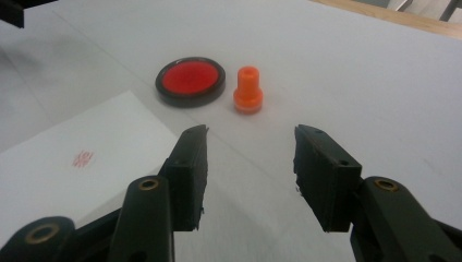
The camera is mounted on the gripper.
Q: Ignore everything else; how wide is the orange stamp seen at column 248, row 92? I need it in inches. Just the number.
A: 0.9
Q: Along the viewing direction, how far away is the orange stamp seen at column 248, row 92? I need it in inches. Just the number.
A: 7.9
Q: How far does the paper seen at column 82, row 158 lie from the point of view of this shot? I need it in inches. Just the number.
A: 7.4
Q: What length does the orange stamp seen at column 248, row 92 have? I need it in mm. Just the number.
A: 41
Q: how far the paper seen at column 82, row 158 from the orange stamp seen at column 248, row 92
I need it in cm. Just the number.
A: 14.6
